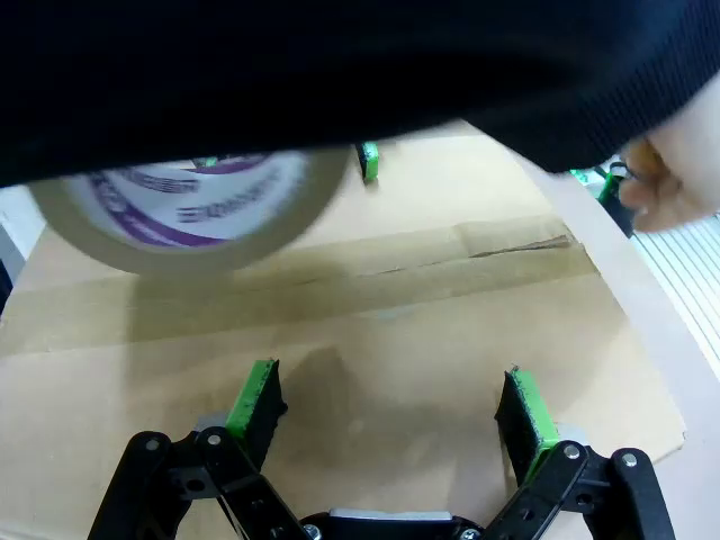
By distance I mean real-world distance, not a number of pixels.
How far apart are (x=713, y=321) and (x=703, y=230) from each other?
233 mm

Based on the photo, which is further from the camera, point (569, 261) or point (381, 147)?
point (381, 147)

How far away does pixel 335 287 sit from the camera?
18.8cm

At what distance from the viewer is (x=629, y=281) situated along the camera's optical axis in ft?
1.05

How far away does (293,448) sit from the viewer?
137 mm

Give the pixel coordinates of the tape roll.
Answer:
(191, 215)

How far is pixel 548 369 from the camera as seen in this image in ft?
0.50

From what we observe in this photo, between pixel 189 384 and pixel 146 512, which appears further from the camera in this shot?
pixel 189 384

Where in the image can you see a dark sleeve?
(338, 68)

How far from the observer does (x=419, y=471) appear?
12.9 cm

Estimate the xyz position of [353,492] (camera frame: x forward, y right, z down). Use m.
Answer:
(0.125, -0.002, 0.073)

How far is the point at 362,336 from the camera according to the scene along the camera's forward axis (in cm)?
16.8

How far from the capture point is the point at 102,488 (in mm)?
122

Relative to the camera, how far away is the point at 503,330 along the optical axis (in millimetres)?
167

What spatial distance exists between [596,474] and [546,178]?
41.3 cm

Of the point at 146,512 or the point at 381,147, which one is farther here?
the point at 381,147

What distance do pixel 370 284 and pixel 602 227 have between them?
31.2 cm

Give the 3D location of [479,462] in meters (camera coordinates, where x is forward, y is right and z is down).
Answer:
(0.130, 0.042, 0.066)

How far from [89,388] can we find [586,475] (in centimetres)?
19.3
